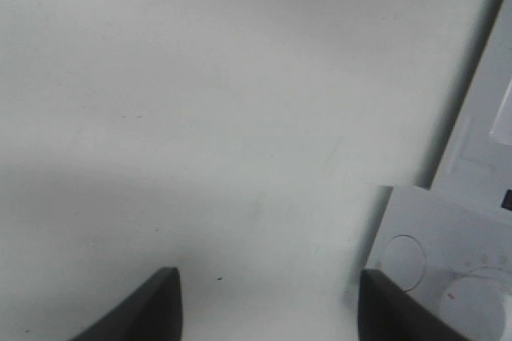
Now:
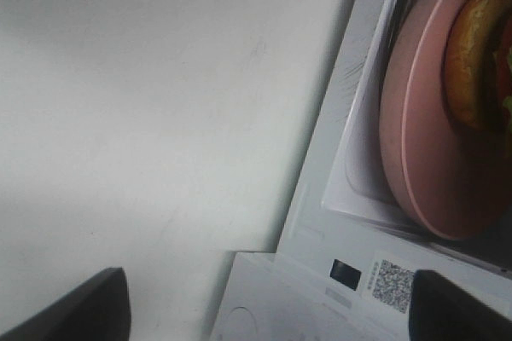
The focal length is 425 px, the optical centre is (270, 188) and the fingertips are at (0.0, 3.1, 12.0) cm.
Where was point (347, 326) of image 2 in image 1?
out of view
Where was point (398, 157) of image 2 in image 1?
out of view
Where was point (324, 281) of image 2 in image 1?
[498, 211]
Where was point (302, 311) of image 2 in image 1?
[482, 235]
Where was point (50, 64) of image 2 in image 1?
out of view
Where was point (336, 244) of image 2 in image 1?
[510, 175]
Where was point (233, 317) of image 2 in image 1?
[393, 245]
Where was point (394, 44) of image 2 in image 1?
out of view
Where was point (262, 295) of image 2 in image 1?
[429, 223]
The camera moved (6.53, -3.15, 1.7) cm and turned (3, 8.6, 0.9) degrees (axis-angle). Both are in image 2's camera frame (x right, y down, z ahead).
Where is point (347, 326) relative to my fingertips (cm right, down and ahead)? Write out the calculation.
Same point in image 1: out of view, so can't triangulate
Estimated depth ≈ 21.6 cm
Right of the camera = (x - centre x) × depth / focal length = (347 - 270) × 21.6 / 425 = 3.9 cm
Down from the camera = (y - centre y) × depth / focal length = (326 - 188) × 21.6 / 425 = 7.0 cm
Offset = (right, down, depth) - fingertips = (3.9, 7.0, 21.6) - (0.0, 3.1, 12.0) = (3.9, 3.9, 9.6) cm
Between the fingers? no
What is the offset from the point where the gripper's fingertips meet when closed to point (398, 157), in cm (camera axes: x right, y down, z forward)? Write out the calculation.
Same point in image 1: out of view, so can't triangulate
Estimated depth ≈ 25.8 cm
Right of the camera = (x - centre x) × depth / focal length = (398 - 270) × 25.8 / 425 = 7.8 cm
Down from the camera = (y - centre y) × depth / focal length = (157 - 188) × 25.8 / 425 = -1.9 cm
Offset = (right, down, depth) - fingertips = (7.8, -1.9, 25.8) - (0.0, 3.1, 12.0) = (7.8, -5.0, 13.8) cm
Between the fingers? no
